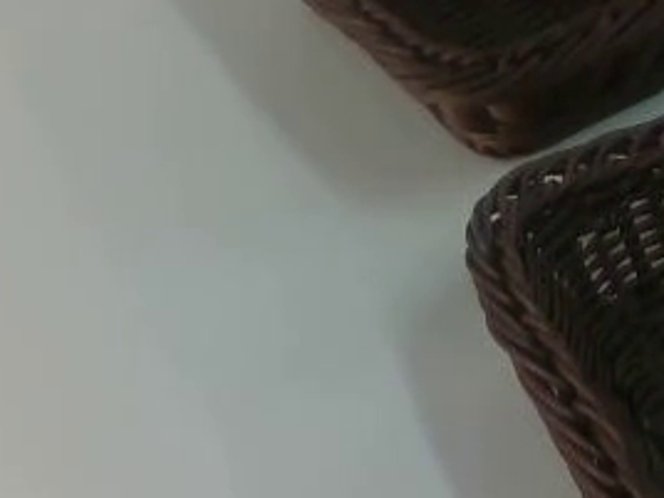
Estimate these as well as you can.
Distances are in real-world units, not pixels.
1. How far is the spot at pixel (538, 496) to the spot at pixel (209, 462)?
Approximately 0.102 m
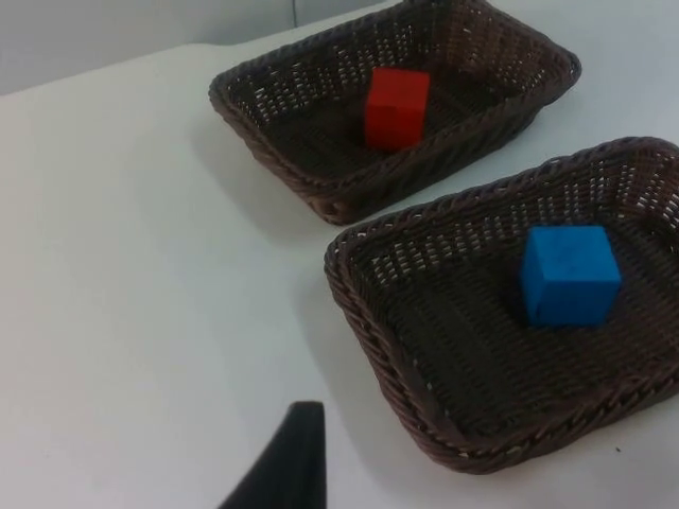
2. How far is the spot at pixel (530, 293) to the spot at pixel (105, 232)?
Approximately 0.346 m
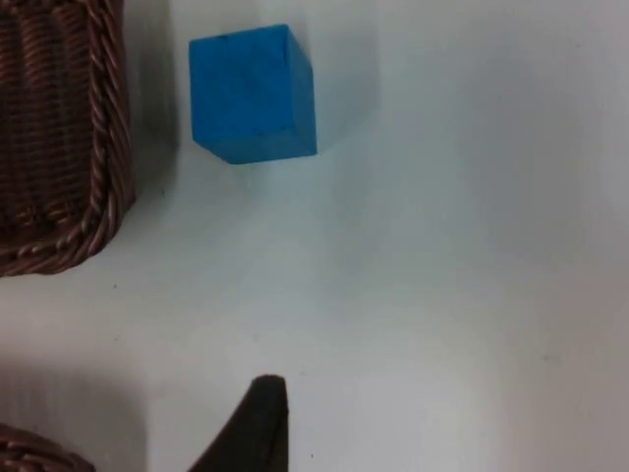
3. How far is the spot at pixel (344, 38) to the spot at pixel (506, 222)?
Approximately 0.128 m
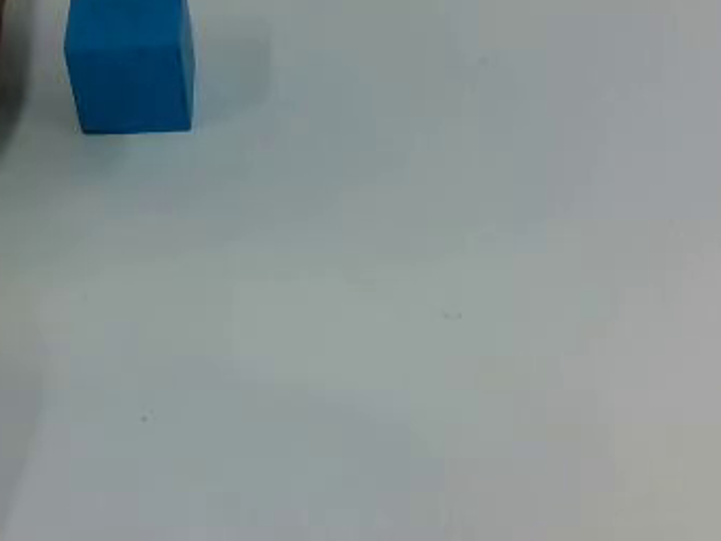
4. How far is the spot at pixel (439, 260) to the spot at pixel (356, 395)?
Approximately 0.073 m
